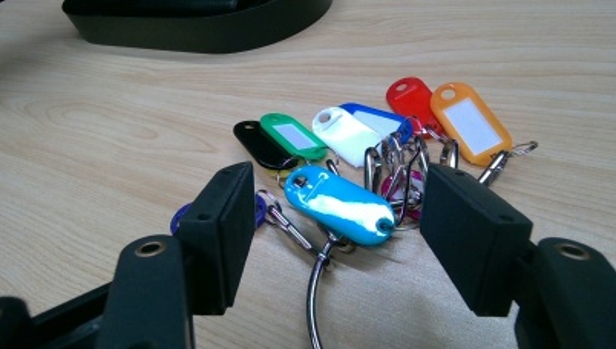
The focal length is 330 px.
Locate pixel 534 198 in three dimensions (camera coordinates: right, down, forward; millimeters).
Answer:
(94, 10, 136)

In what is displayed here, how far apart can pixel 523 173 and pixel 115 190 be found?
0.21 meters

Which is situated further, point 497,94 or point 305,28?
point 305,28

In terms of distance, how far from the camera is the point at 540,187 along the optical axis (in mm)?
139

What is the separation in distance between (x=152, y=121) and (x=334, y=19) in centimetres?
16.3

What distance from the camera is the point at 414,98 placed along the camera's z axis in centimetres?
17.9

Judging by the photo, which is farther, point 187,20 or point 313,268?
point 187,20

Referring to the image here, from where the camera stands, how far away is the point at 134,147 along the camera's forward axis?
210mm

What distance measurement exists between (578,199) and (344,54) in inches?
6.43

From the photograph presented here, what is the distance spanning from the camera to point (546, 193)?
13.7 cm

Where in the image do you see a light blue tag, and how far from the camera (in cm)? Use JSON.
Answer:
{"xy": [340, 205], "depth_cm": 13.2}

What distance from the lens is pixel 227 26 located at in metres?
0.25

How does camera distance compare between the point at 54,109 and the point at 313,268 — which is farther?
the point at 54,109

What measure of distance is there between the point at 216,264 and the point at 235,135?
11.7 centimetres

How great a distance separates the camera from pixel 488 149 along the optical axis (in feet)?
0.49

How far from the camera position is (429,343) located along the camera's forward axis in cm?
11.0

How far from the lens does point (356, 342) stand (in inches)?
4.51

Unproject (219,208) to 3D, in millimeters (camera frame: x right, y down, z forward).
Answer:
(-20, 8, 75)
